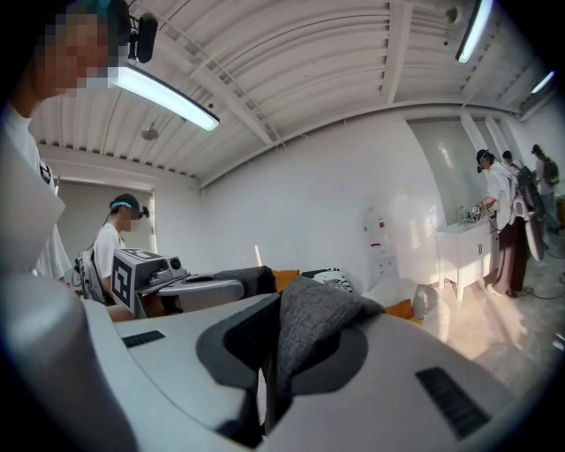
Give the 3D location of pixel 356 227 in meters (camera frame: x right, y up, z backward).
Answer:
(0.921, -0.007, -1.617)

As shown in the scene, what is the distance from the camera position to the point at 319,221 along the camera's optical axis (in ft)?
5.911

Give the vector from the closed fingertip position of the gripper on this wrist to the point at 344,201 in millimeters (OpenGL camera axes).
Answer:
(797, 387, -1568)

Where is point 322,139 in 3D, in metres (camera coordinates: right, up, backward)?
(0.567, 1.336, -1.778)

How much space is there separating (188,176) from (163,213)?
0.977m

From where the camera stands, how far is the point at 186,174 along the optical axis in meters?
2.258

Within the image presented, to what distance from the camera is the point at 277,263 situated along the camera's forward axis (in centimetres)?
202.5

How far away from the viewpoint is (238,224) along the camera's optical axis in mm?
2313

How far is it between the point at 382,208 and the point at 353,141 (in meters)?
1.039

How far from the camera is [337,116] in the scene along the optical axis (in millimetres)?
1496

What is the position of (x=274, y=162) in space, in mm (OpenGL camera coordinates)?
(-185, 1055, -2071)

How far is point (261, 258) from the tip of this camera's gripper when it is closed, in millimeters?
2111

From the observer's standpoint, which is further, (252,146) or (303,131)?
(252,146)

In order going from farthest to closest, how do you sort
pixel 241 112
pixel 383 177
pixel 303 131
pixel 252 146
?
1. pixel 252 146
2. pixel 303 131
3. pixel 383 177
4. pixel 241 112

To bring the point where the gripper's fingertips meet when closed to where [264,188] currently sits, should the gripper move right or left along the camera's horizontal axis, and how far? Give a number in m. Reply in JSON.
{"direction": "left", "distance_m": 0.336}

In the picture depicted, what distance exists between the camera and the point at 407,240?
1354mm

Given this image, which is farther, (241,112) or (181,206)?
(181,206)

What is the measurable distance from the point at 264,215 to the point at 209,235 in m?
1.410

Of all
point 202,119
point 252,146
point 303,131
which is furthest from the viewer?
point 252,146

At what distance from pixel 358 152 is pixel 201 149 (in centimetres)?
240.9

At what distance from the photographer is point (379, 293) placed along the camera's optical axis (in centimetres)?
108.6

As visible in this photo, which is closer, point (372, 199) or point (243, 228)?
point (372, 199)

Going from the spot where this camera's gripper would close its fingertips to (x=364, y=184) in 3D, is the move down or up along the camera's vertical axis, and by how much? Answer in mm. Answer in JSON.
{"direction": "up", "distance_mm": 620}

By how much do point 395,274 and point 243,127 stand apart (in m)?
2.720

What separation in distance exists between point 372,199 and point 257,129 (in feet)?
5.865

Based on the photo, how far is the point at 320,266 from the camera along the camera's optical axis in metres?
1.787

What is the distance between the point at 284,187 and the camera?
199.9cm
